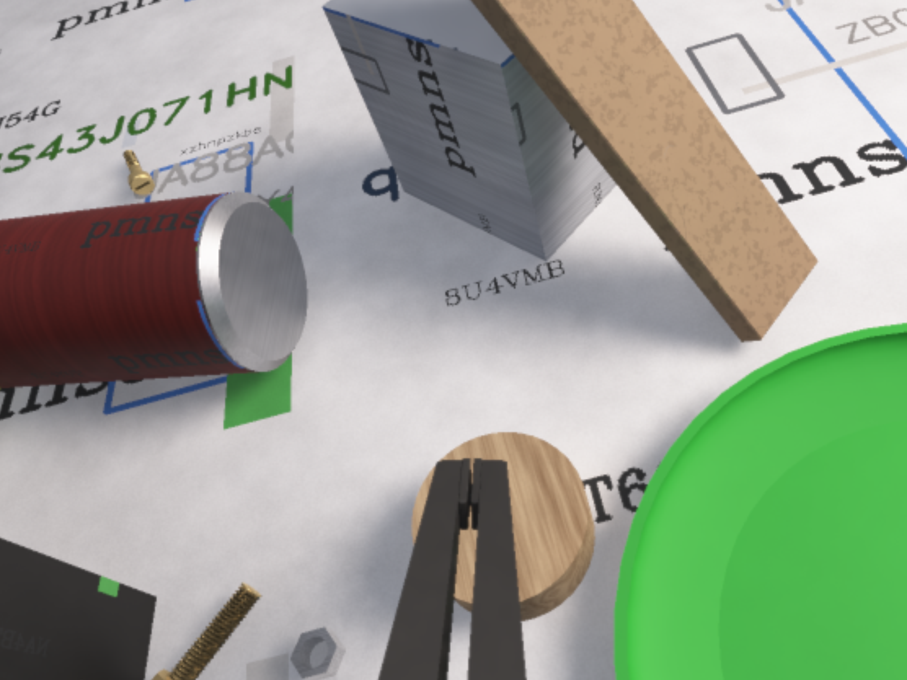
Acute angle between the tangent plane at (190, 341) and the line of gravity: 16°
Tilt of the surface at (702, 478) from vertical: 68°
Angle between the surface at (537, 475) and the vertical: 90°
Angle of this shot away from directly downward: 39°
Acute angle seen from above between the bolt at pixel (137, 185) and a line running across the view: 61°
